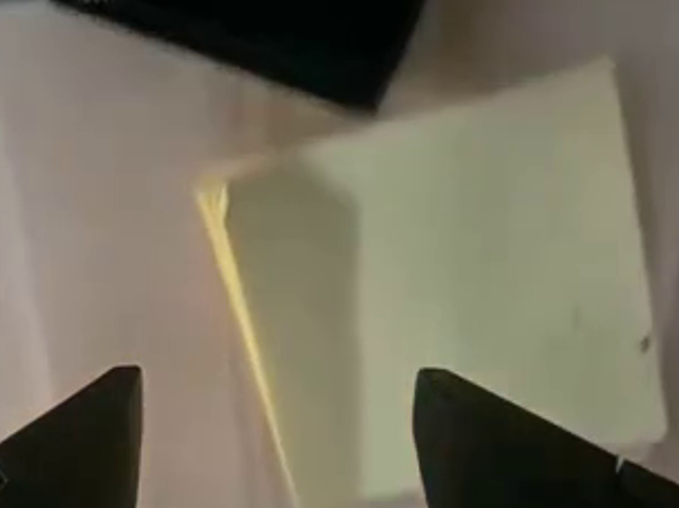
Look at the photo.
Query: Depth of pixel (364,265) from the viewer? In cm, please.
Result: roughly 14.7 centimetres
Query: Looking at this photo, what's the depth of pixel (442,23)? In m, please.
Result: roughly 0.132 metres
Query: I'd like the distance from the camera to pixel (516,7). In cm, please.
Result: roughly 13.1 centimetres
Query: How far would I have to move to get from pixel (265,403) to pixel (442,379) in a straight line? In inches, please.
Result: roughly 2.7 inches
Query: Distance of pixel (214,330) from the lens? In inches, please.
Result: roughly 6.3 inches
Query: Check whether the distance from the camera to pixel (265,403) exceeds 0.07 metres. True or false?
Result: true
